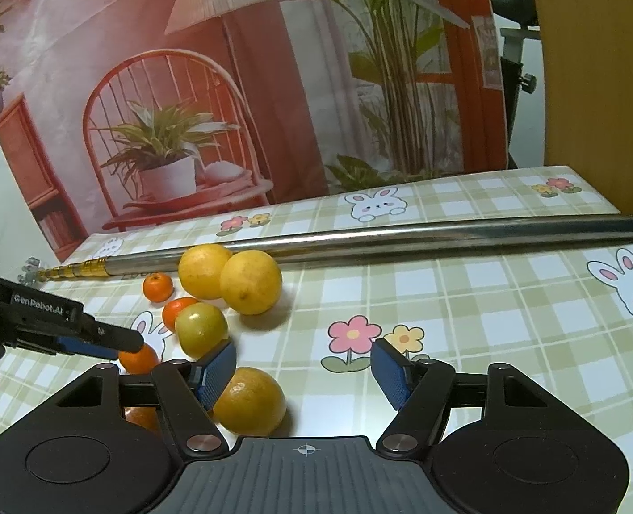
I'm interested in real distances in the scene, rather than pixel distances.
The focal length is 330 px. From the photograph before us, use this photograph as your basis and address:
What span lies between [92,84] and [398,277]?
2.403 feet

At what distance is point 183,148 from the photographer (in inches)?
25.31

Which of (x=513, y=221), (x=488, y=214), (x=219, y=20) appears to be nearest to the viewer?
(x=513, y=221)

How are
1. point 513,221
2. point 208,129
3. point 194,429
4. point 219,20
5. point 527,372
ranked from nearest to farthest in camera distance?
point 194,429
point 527,372
point 513,221
point 219,20
point 208,129

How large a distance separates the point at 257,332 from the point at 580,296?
28.5cm

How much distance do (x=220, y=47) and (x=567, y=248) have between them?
629mm

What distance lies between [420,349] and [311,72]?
52.9cm

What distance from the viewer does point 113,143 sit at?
627mm

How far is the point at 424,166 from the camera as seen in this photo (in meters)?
0.639

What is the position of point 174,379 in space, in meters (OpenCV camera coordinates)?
(-0.040, 0.034, 0.083)

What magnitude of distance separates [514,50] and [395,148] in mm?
490

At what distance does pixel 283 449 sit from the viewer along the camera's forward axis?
5.4cm

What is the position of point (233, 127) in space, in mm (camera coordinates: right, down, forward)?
(-164, -259, 620)

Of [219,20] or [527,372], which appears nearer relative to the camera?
[527,372]

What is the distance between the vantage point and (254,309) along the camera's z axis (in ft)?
0.913

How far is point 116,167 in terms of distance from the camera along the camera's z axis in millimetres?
663

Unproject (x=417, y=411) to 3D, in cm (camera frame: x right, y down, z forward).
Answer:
(2.4, 3.6, 6.9)

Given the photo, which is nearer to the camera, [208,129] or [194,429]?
[194,429]

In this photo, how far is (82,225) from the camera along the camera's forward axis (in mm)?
751

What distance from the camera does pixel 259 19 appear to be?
490 millimetres

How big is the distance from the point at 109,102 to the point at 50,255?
677 millimetres

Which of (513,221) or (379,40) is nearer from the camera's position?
(513,221)

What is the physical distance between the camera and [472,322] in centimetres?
23.5
